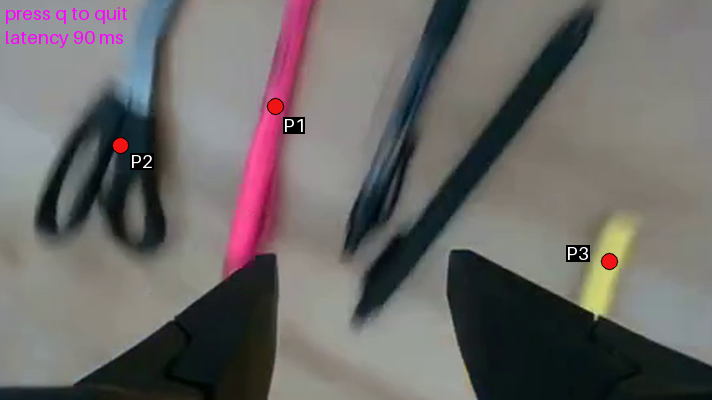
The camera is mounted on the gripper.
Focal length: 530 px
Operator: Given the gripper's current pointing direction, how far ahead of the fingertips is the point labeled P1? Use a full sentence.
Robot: In the gripper's forward direction, the gap from the tips to the point labeled P1 measures 109 mm.
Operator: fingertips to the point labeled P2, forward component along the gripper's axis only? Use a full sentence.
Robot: Only counting the approach direction, the point labeled P2 is forward of the fingertip plane by 125 mm.
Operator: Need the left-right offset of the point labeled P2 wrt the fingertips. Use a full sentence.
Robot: I need to move sideways to line up with the point labeled P2, and the move is 94 mm to the left.
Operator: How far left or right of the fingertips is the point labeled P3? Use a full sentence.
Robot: In the left-right direction, the point labeled P3 is displaced from the claw by 88 mm to the right.
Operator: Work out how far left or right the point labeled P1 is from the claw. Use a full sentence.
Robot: In the left-right direction, the point labeled P1 is displaced from the claw by 25 mm to the left.
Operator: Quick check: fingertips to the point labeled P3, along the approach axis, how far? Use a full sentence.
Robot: The point labeled P3 lies ahead of the gripper tips, along the gripper axis, by 57 mm.
